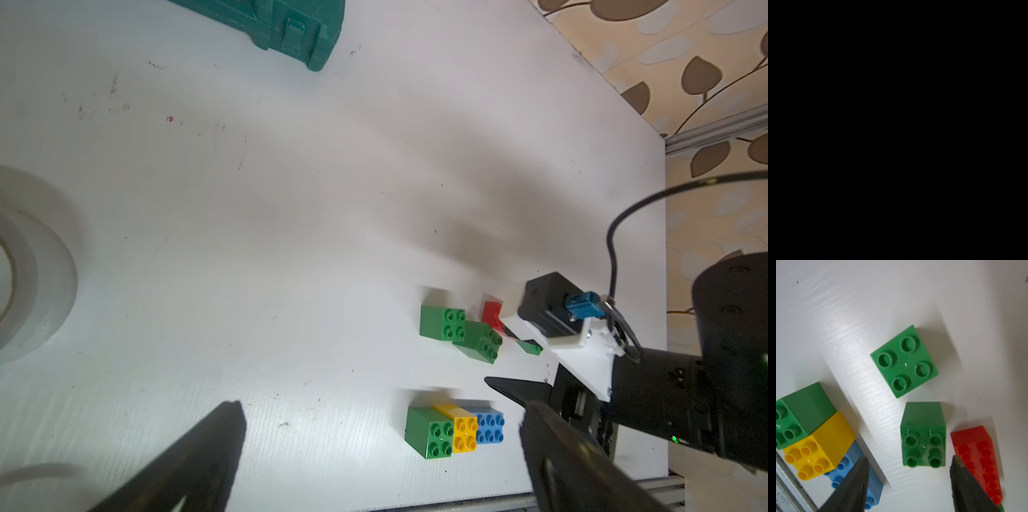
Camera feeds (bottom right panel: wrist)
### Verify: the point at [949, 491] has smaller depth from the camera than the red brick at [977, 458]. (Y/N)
N.

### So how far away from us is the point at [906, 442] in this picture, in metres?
It's 0.105 metres away.

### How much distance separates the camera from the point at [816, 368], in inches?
5.4 inches, roughly.

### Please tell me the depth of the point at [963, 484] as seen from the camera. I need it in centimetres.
Maybe 7.5 centimetres.

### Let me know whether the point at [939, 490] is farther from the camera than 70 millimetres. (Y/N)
Y.

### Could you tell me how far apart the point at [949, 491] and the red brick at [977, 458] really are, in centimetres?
Roughly 6.4 centimetres in a straight line.

